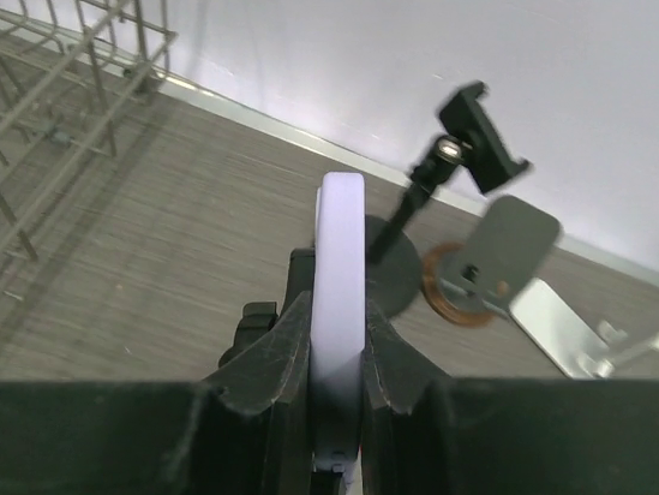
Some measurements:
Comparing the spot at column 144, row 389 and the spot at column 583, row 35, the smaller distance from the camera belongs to the spot at column 144, row 389.
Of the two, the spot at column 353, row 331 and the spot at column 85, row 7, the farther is the spot at column 85, row 7.
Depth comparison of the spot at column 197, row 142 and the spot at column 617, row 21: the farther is the spot at column 197, row 142.
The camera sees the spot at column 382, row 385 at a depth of 0.077 metres.
